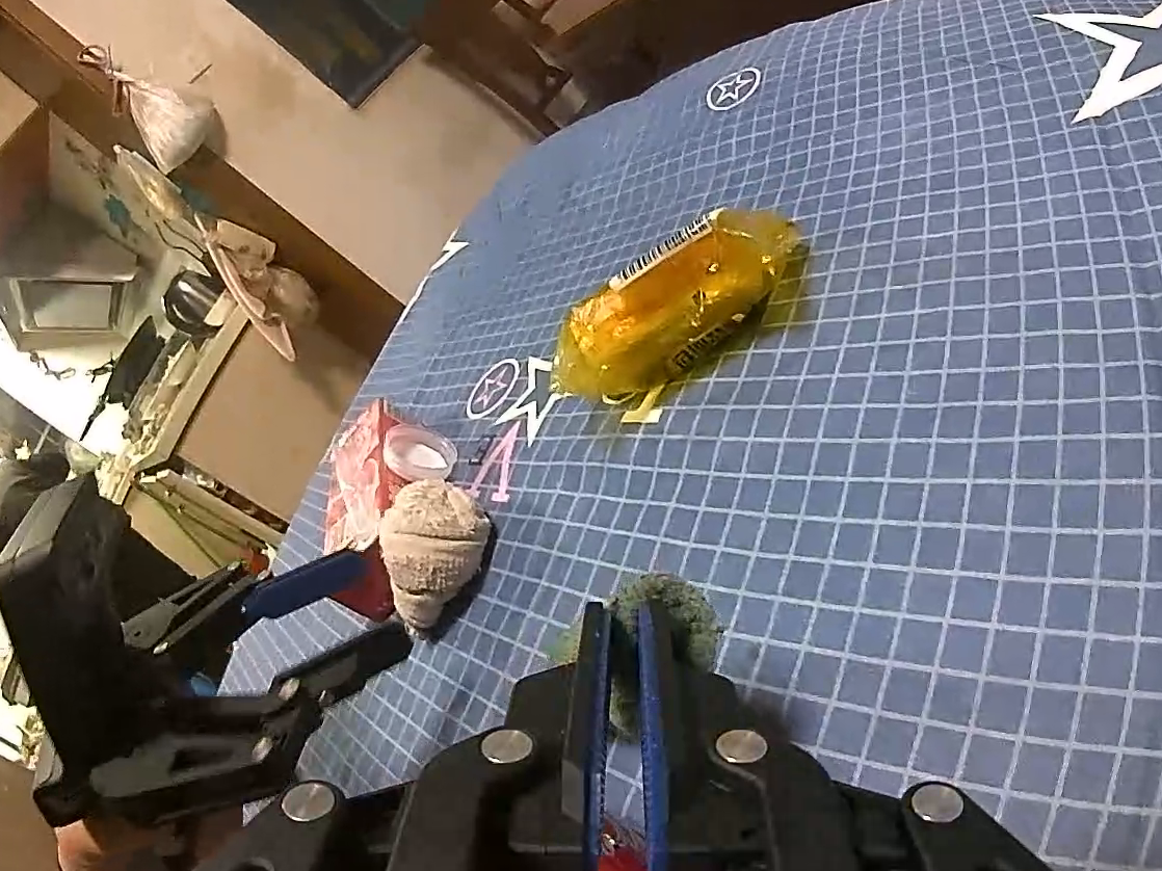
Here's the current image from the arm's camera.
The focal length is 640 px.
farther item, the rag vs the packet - the packet
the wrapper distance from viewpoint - 0.226 m
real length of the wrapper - 0.115 m
